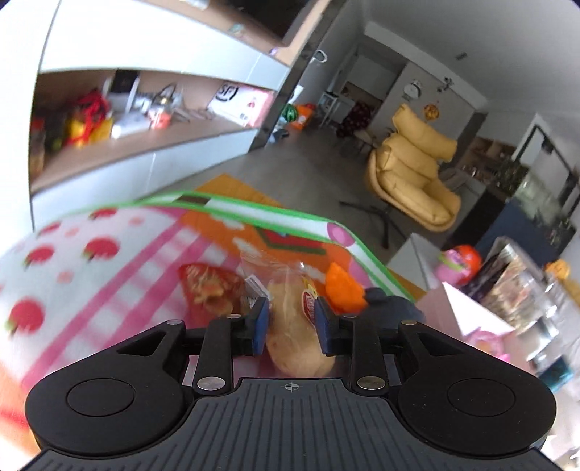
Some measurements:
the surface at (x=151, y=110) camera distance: 3.3 feet
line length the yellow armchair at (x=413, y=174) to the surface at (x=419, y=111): 12.3 feet
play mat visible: yes
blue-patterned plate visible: no
